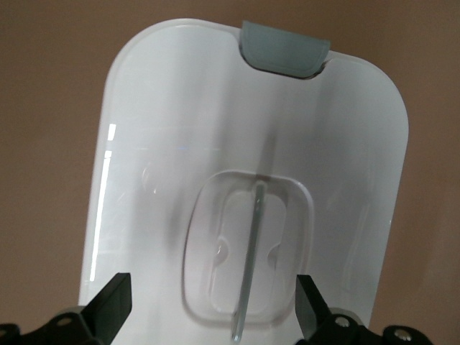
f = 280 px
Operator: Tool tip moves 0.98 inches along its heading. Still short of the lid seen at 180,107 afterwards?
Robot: yes
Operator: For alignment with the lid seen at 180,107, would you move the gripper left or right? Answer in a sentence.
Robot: In the photo, the lid seen at 180,107 is found to the left of the gripper.
